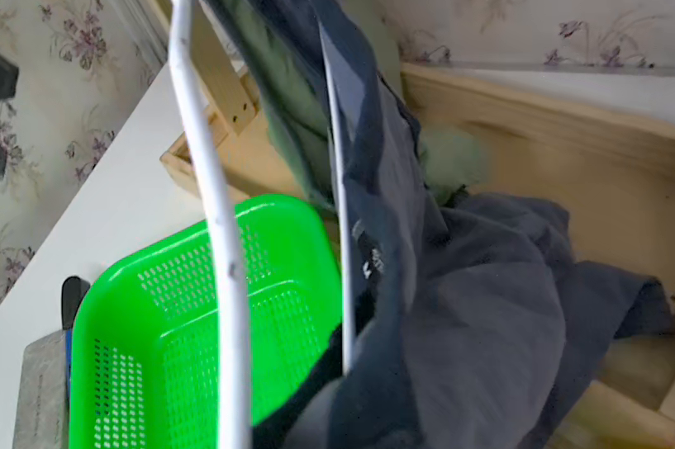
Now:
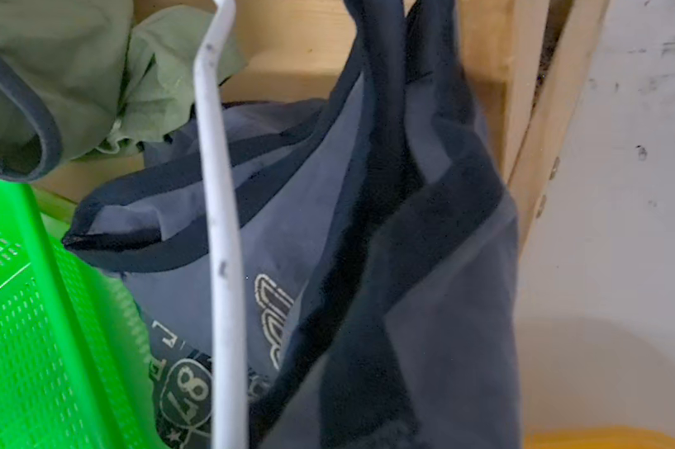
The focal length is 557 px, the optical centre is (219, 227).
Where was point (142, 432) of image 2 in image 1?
hidden
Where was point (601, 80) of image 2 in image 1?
out of view
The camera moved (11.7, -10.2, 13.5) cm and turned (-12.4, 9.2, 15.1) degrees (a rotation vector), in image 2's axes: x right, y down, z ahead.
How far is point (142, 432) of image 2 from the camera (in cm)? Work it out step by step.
Match in image 1: hidden, so can't triangulate
Depth ~ 31.3 cm
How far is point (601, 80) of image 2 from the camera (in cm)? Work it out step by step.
Match in image 1: out of view, so can't triangulate
Depth ~ 32.9 cm
